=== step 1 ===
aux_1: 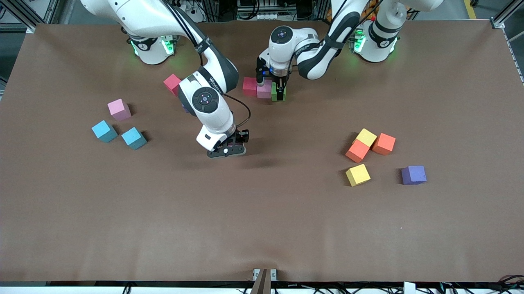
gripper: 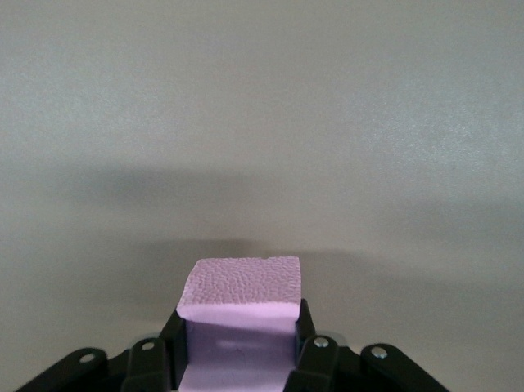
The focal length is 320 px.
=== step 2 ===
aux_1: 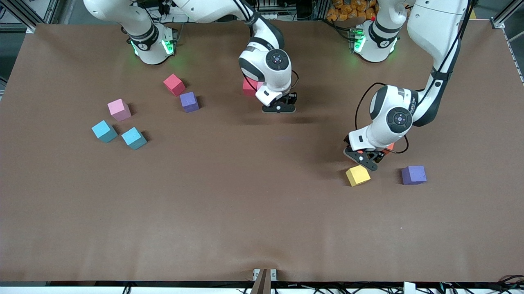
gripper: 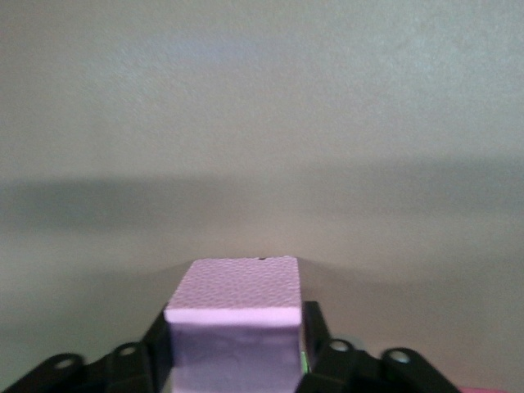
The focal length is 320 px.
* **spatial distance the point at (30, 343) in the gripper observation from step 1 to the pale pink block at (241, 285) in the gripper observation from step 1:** 26 cm
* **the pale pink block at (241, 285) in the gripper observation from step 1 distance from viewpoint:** 15 cm
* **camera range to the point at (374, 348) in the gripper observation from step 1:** 11 cm
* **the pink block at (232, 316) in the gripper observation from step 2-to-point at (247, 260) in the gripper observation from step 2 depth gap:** 5 cm
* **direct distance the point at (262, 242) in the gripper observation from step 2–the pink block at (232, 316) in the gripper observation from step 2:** 6 cm
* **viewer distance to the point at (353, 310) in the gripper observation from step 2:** 19 cm
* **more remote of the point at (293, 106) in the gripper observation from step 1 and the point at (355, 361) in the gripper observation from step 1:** the point at (293, 106) in the gripper observation from step 1
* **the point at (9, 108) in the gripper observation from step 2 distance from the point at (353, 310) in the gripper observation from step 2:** 23 cm
